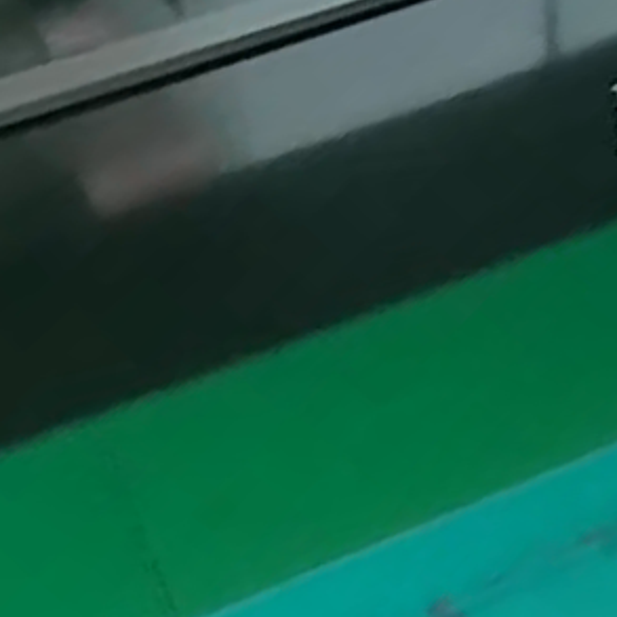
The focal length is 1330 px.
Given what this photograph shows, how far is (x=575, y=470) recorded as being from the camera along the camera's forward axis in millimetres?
541

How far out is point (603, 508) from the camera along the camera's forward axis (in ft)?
1.718

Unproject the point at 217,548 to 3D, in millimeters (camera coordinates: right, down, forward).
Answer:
(-40, 107, 599)

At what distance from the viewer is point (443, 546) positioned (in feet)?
1.724

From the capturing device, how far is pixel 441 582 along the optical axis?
0.511m

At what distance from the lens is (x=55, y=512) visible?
0.539m

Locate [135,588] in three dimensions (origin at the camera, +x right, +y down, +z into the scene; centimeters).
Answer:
(-7.0, 11.5, 54.9)

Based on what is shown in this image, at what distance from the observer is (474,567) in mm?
513

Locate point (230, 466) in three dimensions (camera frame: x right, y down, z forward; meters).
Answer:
(-0.036, 0.073, 0.616)

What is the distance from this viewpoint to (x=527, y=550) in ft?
1.694

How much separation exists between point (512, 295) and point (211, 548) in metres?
0.228

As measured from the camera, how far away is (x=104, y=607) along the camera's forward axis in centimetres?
53.6

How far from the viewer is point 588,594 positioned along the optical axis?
0.501m
